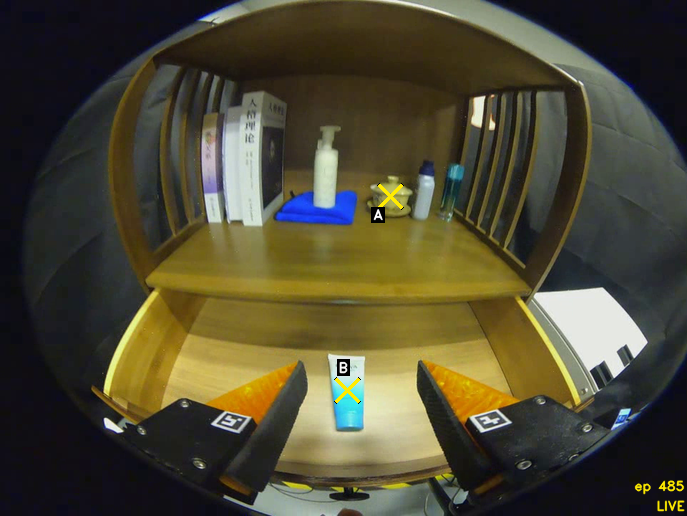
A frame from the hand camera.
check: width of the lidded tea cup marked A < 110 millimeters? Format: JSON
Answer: {"value": true}
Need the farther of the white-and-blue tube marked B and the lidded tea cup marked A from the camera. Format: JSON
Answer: {"value": "lidded tea cup"}
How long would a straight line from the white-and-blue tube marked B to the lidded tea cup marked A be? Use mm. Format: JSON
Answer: {"value_mm": 369}
